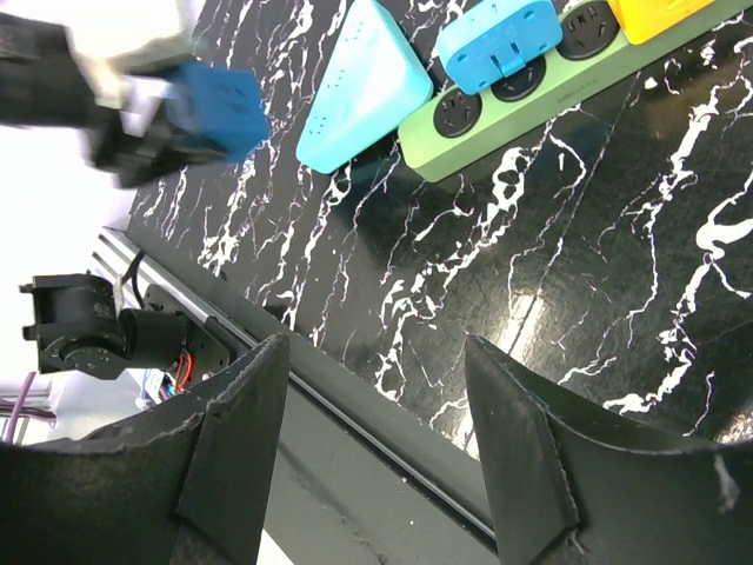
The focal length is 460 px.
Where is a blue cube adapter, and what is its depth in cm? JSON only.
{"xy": [498, 35], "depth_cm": 25.1}
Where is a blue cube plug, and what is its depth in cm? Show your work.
Position in the image: (213, 102)
Edges: (172, 72), (268, 135)
Apparent size = √((268 - 172)² + (135 - 72)²) = 115 px
Real size ≈ 8.3 cm
Distance = focal length × real size / apparent size = 460 × 8.3 / 115 = 33.2 cm
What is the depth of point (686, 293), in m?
0.246
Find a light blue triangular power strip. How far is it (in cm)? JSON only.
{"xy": [374, 85], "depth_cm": 34.5}
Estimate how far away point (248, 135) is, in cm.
35.8
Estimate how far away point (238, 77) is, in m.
0.360
